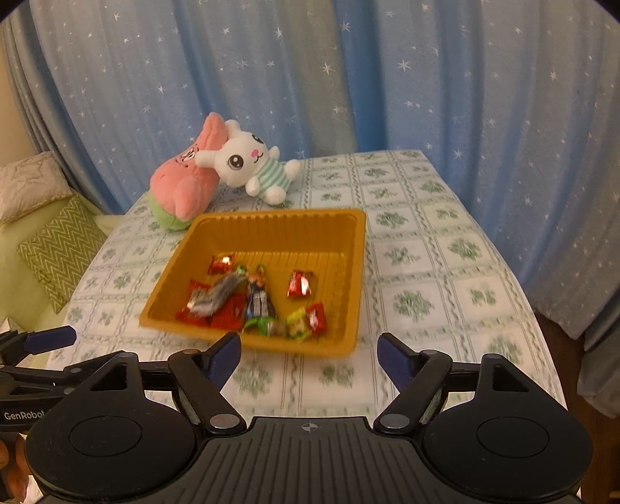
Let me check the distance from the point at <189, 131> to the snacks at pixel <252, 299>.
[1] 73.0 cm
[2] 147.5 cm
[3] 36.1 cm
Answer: 1
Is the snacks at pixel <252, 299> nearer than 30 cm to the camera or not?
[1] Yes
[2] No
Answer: 2
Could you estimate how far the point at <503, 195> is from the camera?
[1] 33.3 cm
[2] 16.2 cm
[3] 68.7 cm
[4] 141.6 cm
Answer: 3
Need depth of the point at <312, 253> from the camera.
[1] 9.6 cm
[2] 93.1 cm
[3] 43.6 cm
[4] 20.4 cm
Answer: 3
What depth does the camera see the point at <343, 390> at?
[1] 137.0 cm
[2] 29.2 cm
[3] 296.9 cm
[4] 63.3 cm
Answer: 2
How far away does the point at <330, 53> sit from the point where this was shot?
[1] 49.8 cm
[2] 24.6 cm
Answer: 1
